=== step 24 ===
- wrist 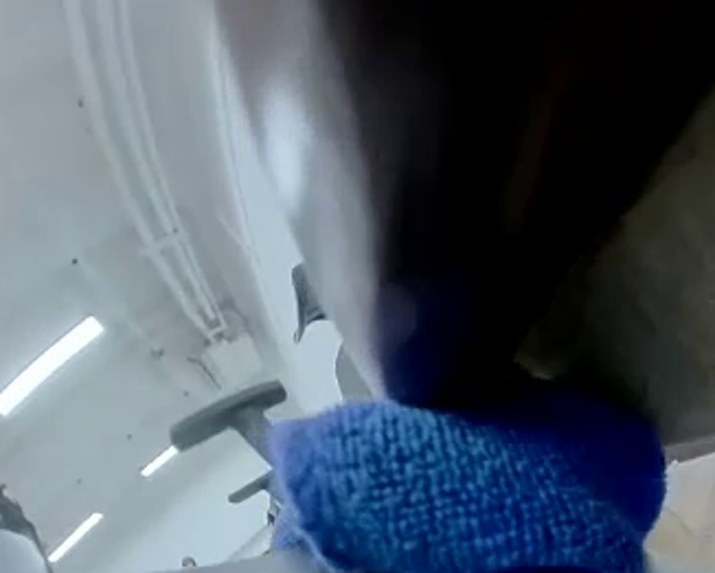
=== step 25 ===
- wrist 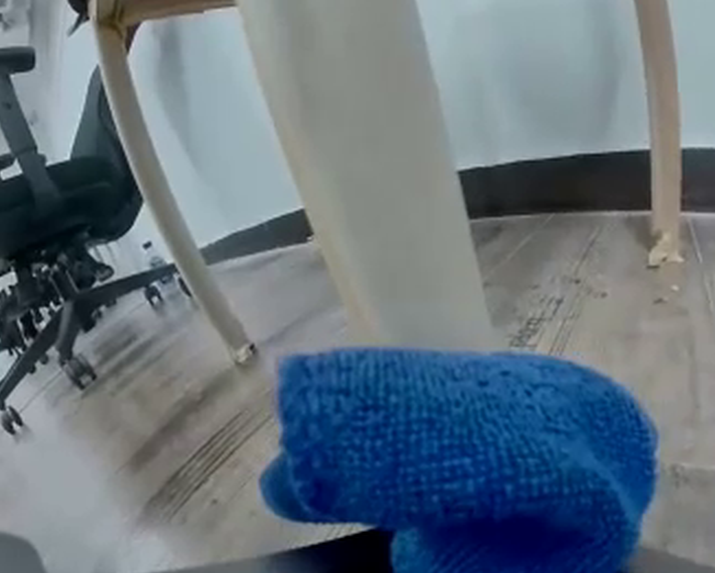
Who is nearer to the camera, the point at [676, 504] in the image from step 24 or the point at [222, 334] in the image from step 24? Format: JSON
{"answer": "point at [676, 504] in the image from step 24"}
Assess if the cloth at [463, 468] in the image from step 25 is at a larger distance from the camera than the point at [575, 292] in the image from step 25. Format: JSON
{"answer": false}
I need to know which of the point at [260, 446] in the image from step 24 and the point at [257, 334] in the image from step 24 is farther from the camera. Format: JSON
{"answer": "point at [257, 334] in the image from step 24"}
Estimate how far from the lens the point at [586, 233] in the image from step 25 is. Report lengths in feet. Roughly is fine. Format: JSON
{"answer_ft": 1}
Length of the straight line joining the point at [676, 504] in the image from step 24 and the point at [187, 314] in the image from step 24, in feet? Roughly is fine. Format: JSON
{"answer_ft": 13}
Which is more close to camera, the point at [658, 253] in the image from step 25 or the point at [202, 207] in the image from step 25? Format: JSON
{"answer": "point at [658, 253] in the image from step 25"}
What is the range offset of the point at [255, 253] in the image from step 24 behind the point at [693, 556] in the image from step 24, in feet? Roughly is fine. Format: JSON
{"answer_ft": 7}
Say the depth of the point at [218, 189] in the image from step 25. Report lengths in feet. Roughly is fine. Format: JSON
{"answer_ft": 4}
